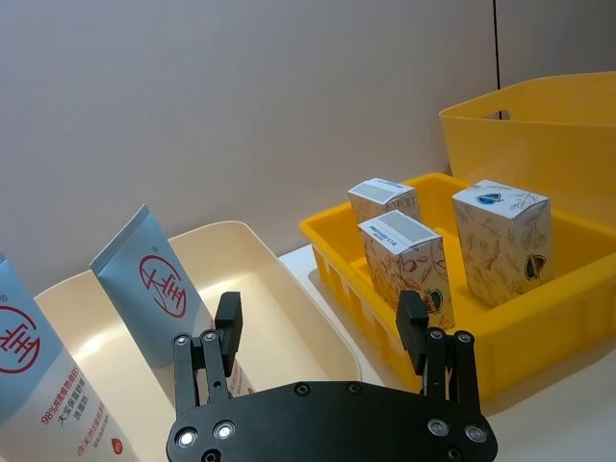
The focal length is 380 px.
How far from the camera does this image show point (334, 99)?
1.566 feet

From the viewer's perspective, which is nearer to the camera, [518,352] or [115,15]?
[518,352]

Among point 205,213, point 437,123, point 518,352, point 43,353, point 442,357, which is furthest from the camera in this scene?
point 437,123

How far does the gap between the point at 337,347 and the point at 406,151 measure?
37.5 centimetres

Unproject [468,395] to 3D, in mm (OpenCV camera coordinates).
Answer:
(58, 58, 135)

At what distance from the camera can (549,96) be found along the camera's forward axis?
0.550 meters

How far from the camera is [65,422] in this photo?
20.5 cm

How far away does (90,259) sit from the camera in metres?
0.434

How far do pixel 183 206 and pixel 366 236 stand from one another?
0.255 metres

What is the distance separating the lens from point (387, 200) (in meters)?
0.326

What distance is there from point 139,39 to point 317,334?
13.41 inches

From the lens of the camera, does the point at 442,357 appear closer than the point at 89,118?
Yes

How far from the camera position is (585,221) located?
0.909 ft

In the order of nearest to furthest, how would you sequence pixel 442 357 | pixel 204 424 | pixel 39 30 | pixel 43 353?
pixel 204 424 → pixel 442 357 → pixel 43 353 → pixel 39 30

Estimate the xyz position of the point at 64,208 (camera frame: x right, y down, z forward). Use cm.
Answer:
(-26.4, -2.6, 40.7)

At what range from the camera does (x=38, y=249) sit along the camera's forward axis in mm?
411

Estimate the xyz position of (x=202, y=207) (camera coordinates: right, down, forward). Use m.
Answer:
(-0.127, -0.031, 0.461)

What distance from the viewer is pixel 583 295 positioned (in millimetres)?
220

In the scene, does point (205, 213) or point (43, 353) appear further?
point (205, 213)

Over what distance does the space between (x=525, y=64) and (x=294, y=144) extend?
15.22 inches

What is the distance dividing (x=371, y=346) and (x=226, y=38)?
0.351 m

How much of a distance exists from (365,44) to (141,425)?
47.4 cm

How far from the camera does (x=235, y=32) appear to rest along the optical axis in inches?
16.22
